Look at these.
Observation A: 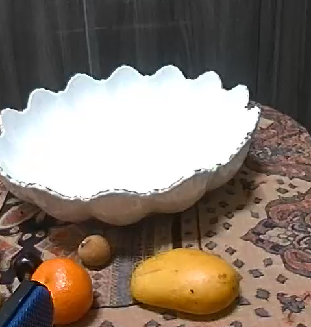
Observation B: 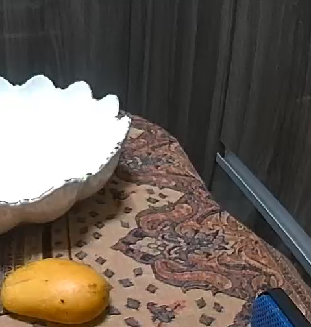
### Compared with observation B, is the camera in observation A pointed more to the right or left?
Left

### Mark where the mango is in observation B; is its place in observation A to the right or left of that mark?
Right

